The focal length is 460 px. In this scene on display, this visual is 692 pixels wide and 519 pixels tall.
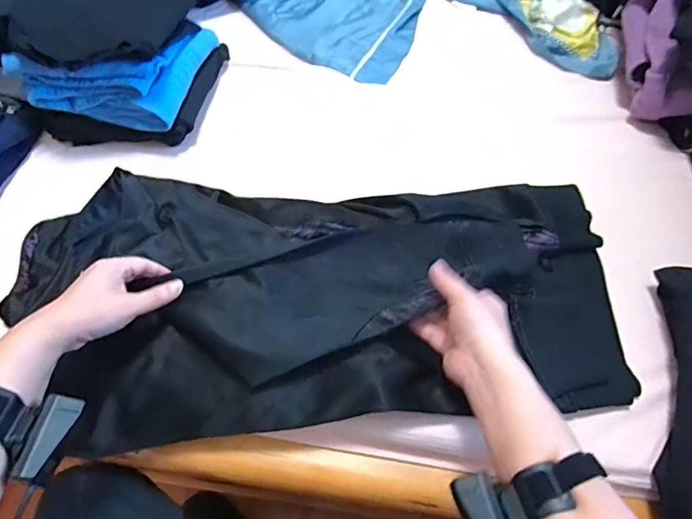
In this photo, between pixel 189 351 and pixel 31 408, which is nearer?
pixel 31 408

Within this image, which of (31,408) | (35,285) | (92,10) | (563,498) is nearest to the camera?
(563,498)

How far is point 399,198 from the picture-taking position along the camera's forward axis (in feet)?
2.015

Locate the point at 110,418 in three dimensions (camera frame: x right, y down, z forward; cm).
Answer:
(-26.3, 17.7, 51.8)

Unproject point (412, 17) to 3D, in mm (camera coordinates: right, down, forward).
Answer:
(125, -455, 870)

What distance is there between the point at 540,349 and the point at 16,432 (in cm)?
50.5

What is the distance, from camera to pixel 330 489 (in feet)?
1.710

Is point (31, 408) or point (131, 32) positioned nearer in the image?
point (31, 408)

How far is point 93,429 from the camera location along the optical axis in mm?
514

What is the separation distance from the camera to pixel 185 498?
937 millimetres

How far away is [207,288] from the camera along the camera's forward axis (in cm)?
53.8

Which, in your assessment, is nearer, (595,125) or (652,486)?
(652,486)

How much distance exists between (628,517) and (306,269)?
381 mm

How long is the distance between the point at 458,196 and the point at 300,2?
0.564 metres

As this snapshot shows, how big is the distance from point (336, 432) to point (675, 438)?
1.157 feet

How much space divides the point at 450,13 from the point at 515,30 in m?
0.126

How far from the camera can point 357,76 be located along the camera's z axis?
31.41 inches

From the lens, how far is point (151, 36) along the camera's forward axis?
739mm

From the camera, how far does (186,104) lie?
0.706 m

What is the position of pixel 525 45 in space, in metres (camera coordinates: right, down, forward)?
(0.320, -0.382, 0.824)

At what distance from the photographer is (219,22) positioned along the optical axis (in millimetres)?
881

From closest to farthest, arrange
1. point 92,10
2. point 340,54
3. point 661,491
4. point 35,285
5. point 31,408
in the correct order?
point 31,408, point 661,491, point 35,285, point 92,10, point 340,54

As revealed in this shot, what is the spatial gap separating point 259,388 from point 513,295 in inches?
12.22
